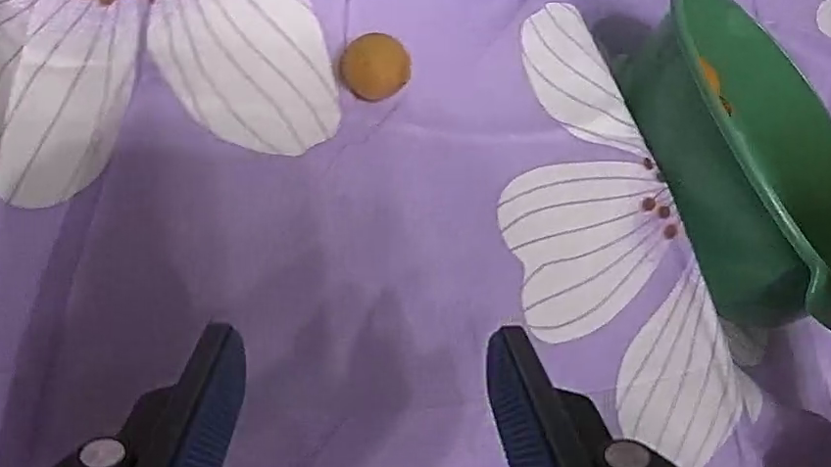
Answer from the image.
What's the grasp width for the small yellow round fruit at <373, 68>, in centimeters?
about 2.6 centimeters
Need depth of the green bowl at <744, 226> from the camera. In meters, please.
about 0.218 meters
